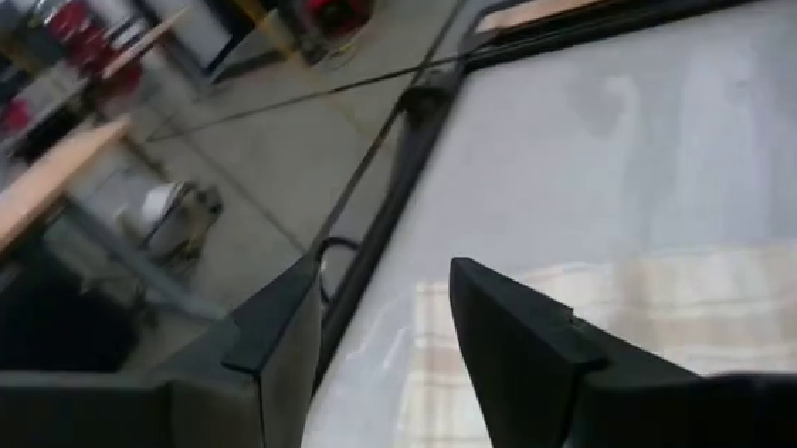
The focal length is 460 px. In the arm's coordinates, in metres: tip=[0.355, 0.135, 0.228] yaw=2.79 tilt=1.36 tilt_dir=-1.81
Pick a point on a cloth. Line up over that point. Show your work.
Cloth: pixel (701, 305)
Spot straight below the gripper: below the picture
Offset right in the picture ≈ 0.118 m
Offset up in the picture ≈ 0.121 m
Picture right, in the arm's axes = (cos(yaw), sin(yaw)) = (cos(2.79), sin(2.79)) = (-0.939, 0.344)
Picture up, in the arm's axes = (-sin(yaw), cos(yaw)) = (-0.344, -0.939)
Move = offset right × picture right + offset up × picture up = 0.118 × (-0.939, 0.344) + 0.121 × (-0.344, -0.939) = (-0.152, -0.073) m
Goal = tip + move = (0.355, 0.135) + (-0.152, -0.073) = (0.203, 0.062) m
Distance to move = √((-0.152)² + (-0.073)²) = 0.169 m
Lined up already (within 0.02 m)? 0.169 ≥ 0.02, so no
